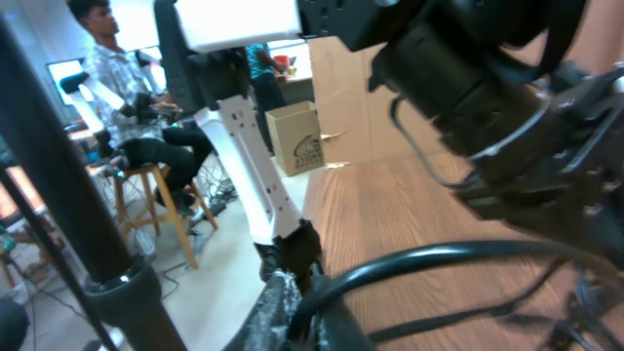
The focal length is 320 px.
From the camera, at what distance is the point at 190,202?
7.064 feet

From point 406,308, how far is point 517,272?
0.652ft

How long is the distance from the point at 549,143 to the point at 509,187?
0.108ft

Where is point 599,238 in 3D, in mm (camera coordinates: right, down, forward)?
(163, 36, 177)

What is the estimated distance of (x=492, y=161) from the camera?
188 mm

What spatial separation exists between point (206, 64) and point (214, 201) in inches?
98.50

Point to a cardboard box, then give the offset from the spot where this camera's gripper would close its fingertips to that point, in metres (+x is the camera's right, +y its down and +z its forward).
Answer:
[295,136], offset (-0.132, -0.399, 3.024)

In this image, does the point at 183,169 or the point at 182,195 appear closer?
the point at 183,169

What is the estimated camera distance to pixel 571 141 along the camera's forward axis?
17.1 cm

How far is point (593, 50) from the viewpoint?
0.817 meters

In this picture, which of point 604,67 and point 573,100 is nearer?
point 573,100

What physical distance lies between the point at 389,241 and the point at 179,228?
166.9cm

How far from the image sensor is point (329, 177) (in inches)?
37.40

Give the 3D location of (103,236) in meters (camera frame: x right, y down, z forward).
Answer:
(-0.098, 0.030, 0.150)

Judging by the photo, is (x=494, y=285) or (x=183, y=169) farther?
(x=183, y=169)

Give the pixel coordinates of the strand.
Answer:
(468, 251)

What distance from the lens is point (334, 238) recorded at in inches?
26.85

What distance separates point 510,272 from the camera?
51.7cm

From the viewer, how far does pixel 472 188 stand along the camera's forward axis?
22.1 centimetres
